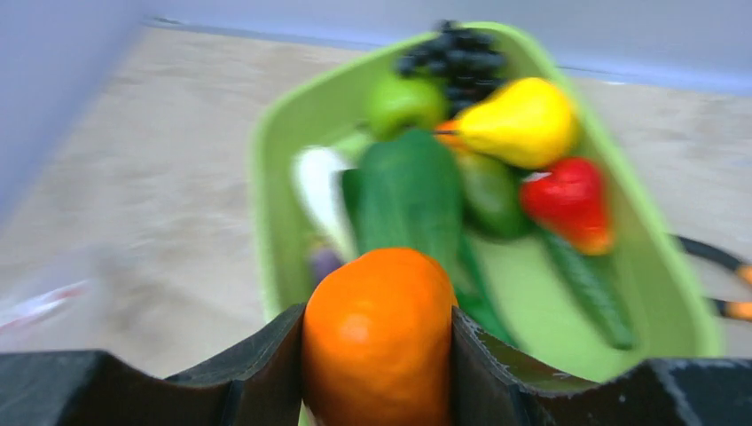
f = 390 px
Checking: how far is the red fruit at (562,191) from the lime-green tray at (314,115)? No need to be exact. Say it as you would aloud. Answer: two hundred fifty-six millimetres
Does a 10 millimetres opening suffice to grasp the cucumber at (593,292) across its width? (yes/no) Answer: no
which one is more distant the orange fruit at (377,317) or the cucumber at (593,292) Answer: the cucumber
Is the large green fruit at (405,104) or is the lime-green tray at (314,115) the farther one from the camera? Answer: the lime-green tray
